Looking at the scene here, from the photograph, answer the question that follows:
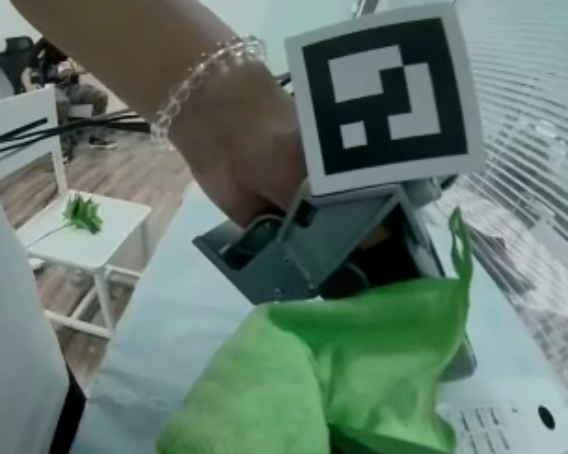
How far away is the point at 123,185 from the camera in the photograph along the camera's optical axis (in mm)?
2094

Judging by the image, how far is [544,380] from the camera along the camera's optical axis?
0.554 feet

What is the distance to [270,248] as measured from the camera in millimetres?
149

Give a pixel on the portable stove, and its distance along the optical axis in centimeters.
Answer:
(514,425), 12.1 centimeters

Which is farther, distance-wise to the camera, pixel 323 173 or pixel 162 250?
pixel 162 250

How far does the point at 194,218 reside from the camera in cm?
38.9

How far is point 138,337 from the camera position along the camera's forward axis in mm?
211

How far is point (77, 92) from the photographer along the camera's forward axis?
227.0cm

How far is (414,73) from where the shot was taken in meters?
0.089

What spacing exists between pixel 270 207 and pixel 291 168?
0.094ft

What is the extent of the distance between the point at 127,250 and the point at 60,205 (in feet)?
1.682

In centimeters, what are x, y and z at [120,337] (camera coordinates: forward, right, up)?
(20.7, -13.9, -8.6)

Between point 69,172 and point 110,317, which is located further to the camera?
point 69,172

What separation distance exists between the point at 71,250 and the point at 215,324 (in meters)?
0.825

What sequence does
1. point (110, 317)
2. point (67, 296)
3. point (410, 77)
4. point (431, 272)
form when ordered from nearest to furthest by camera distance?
1. point (410, 77)
2. point (431, 272)
3. point (110, 317)
4. point (67, 296)

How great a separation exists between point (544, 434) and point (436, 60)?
9.59 inches

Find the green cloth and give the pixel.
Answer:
(304, 425)

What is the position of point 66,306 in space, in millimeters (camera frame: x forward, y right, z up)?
(1049, -965, -301)

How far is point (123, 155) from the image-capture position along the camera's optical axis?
2.587m
